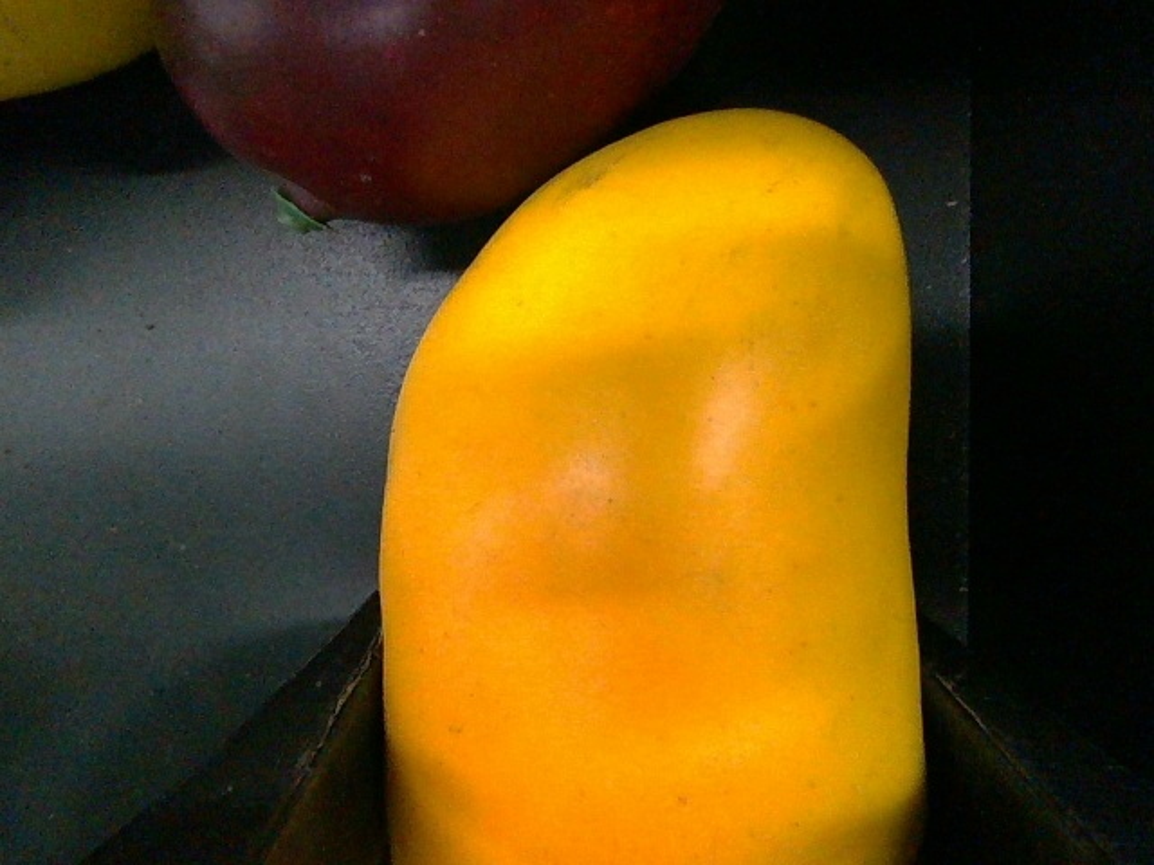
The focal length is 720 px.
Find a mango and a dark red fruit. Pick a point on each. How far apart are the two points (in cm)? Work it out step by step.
Mango: at (650, 521), depth ≈ 6.3 cm
Dark red fruit: at (435, 89), depth ≈ 6.5 cm
Difference across the image ≈ 4.4 cm
Depth difference = 6.5 − 6.3 = 0.2 cm
Distance = √(difference across the image² + depth difference²) = √(4.4² + 0.2²) = 4.4 cm
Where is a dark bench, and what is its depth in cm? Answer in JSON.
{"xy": [163, 449], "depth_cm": 11.8}
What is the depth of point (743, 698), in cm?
6.2
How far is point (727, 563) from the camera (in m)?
0.062
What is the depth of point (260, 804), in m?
0.061
